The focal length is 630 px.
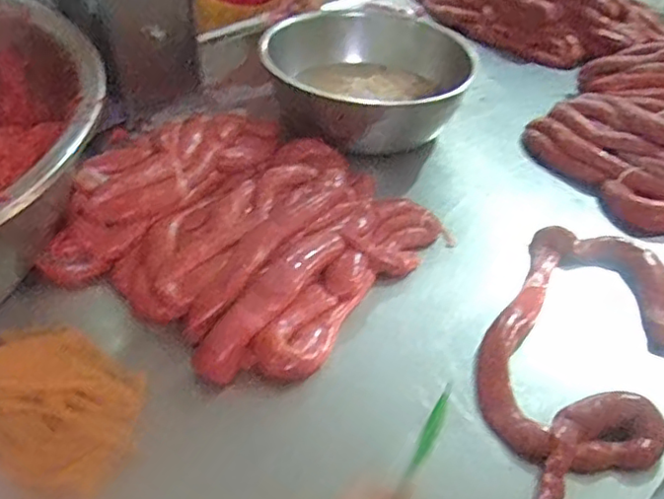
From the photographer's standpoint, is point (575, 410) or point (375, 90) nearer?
point (575, 410)

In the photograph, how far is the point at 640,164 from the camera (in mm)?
906

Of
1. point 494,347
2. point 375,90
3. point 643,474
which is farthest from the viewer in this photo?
point 375,90

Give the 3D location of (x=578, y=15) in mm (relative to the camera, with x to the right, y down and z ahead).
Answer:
(487, -461, 1252)

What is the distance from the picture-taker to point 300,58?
3.656 feet

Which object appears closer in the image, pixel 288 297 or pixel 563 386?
pixel 288 297

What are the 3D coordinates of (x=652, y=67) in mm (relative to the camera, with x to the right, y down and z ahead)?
(526, -298, 1035)

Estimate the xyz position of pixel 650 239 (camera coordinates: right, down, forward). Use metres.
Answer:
(0.438, -0.014, 0.856)

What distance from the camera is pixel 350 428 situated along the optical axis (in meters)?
0.623

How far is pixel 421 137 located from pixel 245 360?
17.68 inches

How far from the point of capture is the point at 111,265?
71.9cm

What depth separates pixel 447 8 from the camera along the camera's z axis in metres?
1.414

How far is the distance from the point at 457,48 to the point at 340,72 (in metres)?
0.208

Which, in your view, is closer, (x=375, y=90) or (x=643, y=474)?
(x=643, y=474)

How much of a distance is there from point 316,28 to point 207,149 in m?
0.365

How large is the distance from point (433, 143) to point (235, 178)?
323 millimetres

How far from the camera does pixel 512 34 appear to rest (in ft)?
4.290

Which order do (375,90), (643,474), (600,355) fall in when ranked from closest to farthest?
1. (643,474)
2. (600,355)
3. (375,90)

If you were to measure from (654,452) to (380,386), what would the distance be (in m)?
0.267

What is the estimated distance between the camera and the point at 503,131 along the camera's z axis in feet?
3.439

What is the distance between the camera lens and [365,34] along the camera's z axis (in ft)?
3.550

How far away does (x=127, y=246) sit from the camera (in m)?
0.728

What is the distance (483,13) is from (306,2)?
0.420m
